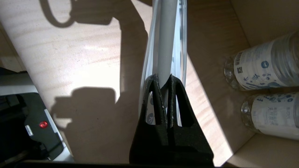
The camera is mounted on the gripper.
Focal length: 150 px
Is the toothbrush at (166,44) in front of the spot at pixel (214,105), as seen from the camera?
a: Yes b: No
a
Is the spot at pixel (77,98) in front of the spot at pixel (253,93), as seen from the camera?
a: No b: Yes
b
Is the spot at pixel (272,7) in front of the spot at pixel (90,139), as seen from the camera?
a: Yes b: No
b
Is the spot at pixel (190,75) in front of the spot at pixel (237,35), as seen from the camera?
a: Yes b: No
a
